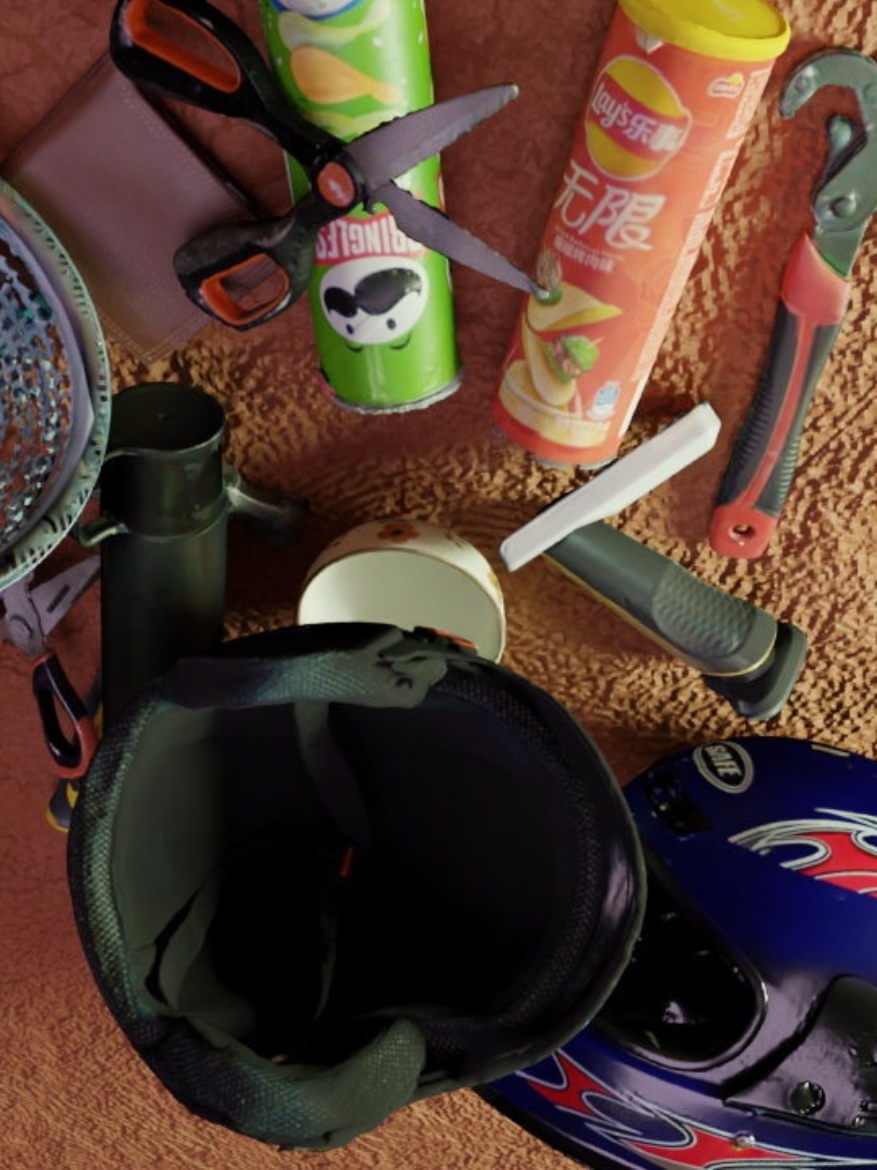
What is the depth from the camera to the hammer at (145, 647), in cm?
89.6
